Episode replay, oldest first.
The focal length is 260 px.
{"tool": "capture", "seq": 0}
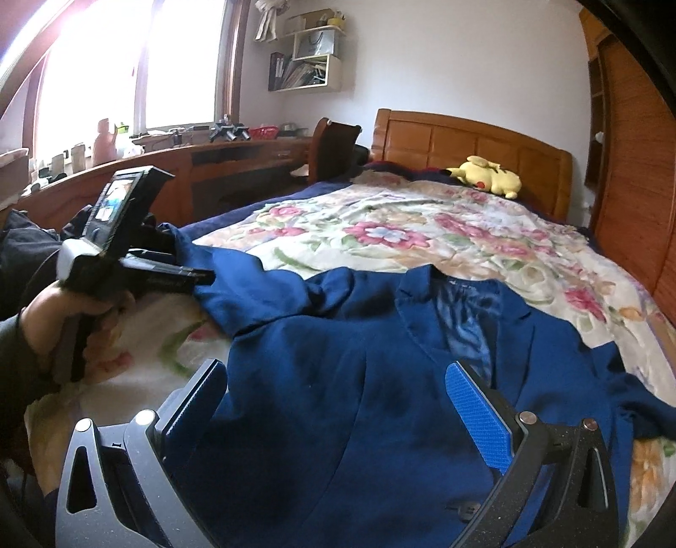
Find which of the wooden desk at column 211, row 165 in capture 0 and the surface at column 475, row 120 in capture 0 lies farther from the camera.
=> The farther one is the surface at column 475, row 120 in capture 0.
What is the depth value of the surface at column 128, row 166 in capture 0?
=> Around 67 centimetres.
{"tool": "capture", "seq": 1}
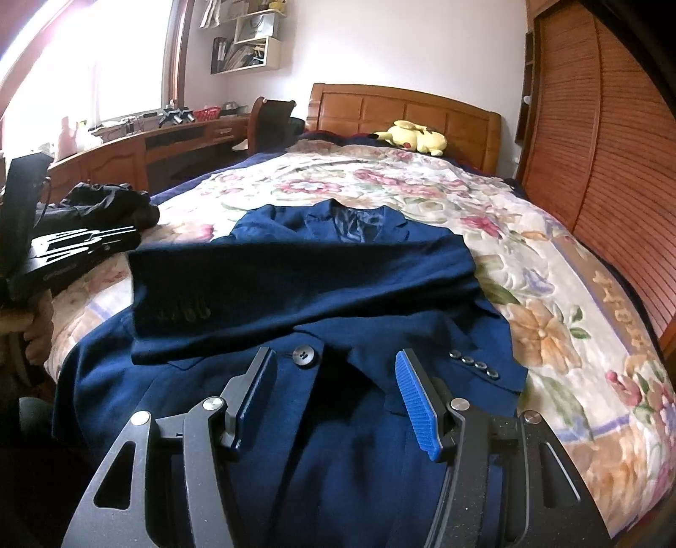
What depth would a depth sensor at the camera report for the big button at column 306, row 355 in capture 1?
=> The camera is 19 centimetres from the big button at column 306, row 355 in capture 1.
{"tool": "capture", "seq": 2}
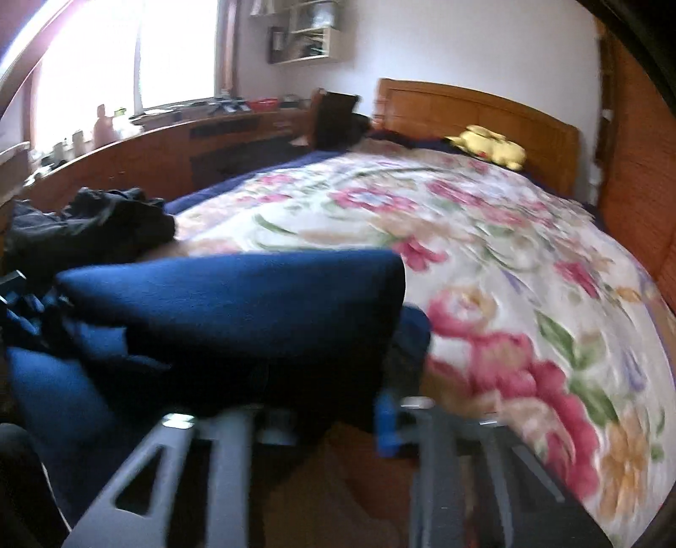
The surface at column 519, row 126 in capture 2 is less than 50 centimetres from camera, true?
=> No
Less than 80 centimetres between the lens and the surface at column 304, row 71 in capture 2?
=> No
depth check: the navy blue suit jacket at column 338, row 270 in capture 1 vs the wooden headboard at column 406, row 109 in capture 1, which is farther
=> That's the wooden headboard.
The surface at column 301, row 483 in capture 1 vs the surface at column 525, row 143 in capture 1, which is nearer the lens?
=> The surface at column 301, row 483 in capture 1, I think.
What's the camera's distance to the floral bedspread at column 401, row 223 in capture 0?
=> Somewhere near 70 centimetres.
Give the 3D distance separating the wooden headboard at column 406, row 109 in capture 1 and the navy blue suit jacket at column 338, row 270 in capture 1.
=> Looks like 172 centimetres.
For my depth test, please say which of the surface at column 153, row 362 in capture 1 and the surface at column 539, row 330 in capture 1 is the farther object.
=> The surface at column 539, row 330 in capture 1 is the farther one.
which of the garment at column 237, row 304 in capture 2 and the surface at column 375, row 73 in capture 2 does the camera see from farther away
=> The surface at column 375, row 73 in capture 2 is farther.
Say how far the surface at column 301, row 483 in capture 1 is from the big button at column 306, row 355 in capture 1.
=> ~10 centimetres
